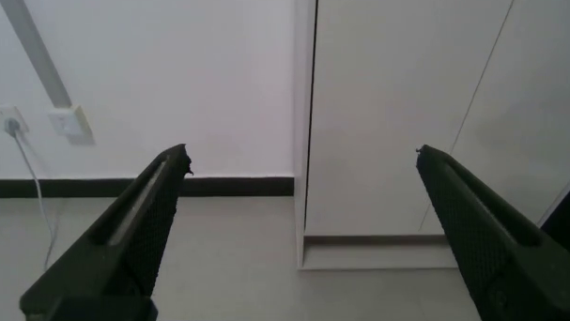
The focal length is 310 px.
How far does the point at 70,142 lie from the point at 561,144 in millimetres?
934

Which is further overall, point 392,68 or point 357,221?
point 357,221

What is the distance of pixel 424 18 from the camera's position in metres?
0.351

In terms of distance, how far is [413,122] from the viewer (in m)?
0.429

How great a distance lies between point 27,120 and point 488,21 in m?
0.862

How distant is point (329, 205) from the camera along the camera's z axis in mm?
516

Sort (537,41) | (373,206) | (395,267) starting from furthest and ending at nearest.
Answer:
1. (395,267)
2. (373,206)
3. (537,41)

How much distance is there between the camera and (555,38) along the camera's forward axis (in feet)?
1.213

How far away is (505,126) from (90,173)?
854 millimetres

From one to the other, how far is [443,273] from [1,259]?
0.954 meters

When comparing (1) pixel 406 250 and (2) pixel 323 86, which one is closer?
(2) pixel 323 86

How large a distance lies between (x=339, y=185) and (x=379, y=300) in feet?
0.891

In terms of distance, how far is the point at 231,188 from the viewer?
2.536 feet

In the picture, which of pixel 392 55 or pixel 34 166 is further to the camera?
pixel 34 166

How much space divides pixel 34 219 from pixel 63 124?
27.4cm

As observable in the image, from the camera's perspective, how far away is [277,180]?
76.7 cm

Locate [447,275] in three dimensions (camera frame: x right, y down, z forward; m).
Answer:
(0.338, 0.239, 0.633)

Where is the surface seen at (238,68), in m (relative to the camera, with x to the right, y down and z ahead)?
(-0.094, -0.185, 0.613)

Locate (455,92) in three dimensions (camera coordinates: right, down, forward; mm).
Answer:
(224, -89, 405)

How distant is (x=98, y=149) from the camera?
706 mm

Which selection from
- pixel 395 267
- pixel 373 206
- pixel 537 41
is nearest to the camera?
pixel 537 41

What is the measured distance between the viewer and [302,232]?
0.556 meters

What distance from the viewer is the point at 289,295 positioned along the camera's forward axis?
0.596m
